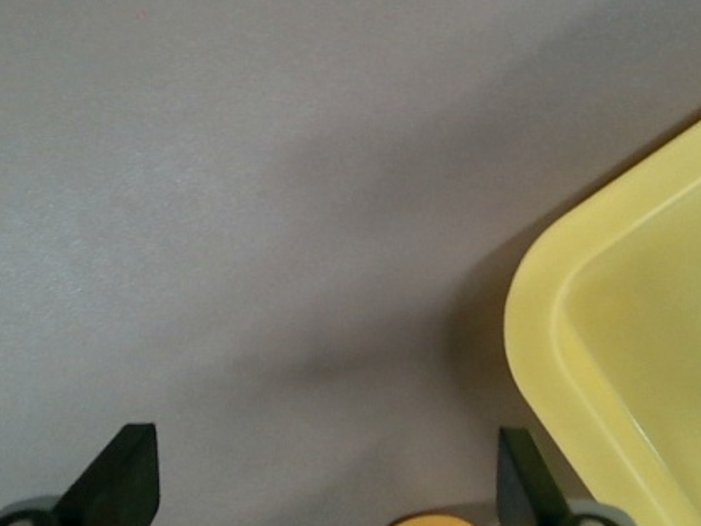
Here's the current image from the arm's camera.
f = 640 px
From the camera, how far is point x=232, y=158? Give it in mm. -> Approx. 202 millimeters
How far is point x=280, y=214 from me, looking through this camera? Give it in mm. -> Approx. 204 millimeters
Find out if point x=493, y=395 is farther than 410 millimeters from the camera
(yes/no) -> No
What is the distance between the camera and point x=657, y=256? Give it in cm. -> Approx. 20 centimeters
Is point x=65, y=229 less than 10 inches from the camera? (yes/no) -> Yes
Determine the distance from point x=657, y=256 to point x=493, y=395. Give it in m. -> Approx. 0.07 meters
